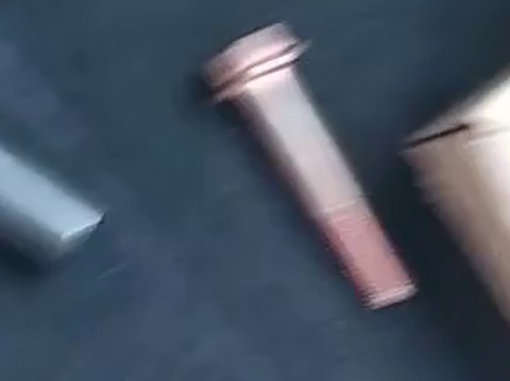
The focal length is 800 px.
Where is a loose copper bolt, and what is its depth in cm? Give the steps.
Location: (310, 167)
Endpoints: (242, 39), (366, 305)
Apparent size = √((366 - 242)² + (305 - 39)²) = 293 px
Actual size ≈ 7.5 cm
Distance from the camera = focal length × actual size / apparent size = 800 × 7.5 / 293 = 20.5 cm
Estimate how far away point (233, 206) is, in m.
0.209
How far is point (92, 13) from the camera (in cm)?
20.1
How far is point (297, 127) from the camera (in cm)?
19.9
